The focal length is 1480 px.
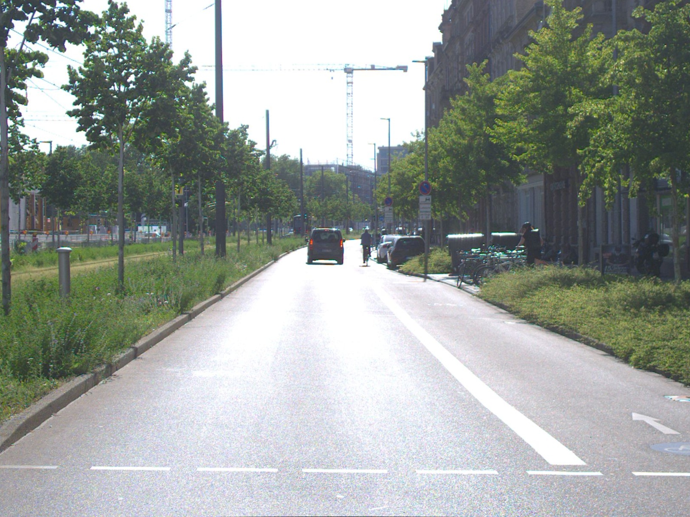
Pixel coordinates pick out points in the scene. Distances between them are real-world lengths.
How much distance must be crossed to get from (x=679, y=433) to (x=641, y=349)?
7079 millimetres

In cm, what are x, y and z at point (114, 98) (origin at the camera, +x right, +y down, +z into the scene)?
(-405, -278, 2587)

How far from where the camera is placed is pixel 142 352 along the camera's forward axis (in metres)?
17.5

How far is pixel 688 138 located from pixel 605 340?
5675 mm

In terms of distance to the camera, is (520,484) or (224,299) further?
(224,299)

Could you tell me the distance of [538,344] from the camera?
2218cm

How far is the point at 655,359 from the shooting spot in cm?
1802

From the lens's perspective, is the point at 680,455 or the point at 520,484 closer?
the point at 520,484

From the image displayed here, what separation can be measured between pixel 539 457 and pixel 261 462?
6.61ft

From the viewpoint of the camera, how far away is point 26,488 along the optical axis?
8.77 m

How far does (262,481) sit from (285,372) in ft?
23.4

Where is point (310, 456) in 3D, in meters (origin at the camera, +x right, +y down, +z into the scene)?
(-0.24, 1.36, 10.26)

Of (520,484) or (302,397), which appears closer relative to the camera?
(520,484)

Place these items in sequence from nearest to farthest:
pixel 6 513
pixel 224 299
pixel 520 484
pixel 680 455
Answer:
pixel 6 513 < pixel 520 484 < pixel 680 455 < pixel 224 299

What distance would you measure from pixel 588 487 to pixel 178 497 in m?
2.54

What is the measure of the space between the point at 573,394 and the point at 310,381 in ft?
9.09

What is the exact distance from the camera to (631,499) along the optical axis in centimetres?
883

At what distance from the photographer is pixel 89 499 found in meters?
8.51

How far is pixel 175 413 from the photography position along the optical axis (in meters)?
12.6

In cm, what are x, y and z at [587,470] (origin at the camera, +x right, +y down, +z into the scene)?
(163, 141, 992)

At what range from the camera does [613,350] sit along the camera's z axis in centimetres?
2099

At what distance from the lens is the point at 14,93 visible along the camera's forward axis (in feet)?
54.0

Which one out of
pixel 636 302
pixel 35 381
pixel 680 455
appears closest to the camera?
pixel 680 455
